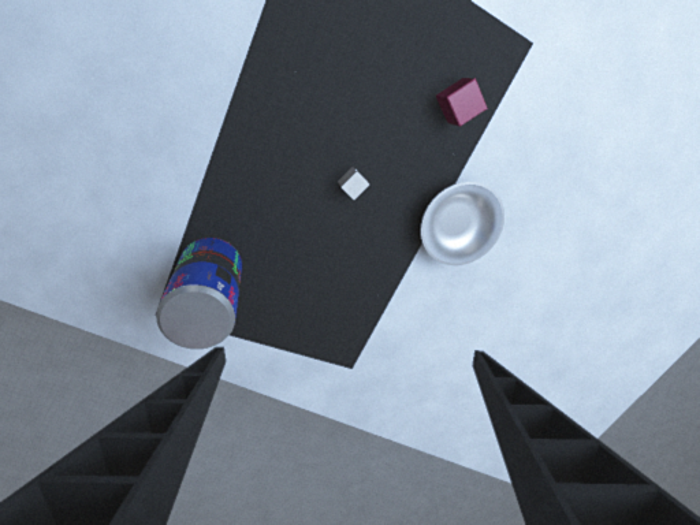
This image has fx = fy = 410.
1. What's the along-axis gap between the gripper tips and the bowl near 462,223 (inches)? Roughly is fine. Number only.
13
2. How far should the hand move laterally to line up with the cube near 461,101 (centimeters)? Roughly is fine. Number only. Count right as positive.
+11
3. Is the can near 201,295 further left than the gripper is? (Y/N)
Y
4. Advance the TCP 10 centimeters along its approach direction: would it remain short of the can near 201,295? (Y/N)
Y
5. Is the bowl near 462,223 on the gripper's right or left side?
right
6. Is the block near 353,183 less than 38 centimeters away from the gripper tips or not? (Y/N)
Y
